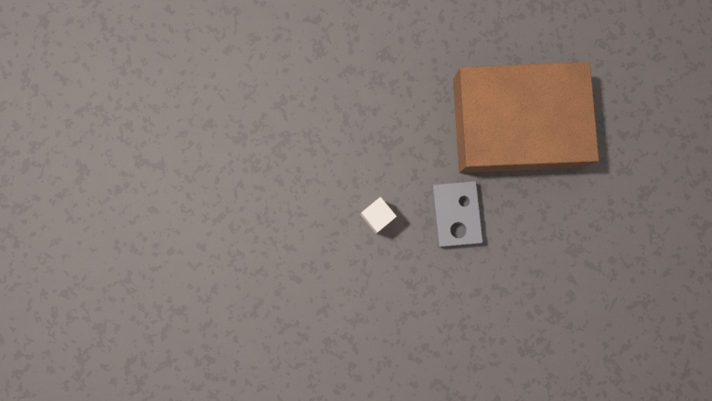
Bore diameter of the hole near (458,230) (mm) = 19
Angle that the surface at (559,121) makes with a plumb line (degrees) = 90
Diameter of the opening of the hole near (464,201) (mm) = 13
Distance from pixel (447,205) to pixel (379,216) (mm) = 83
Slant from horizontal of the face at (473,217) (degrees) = 0
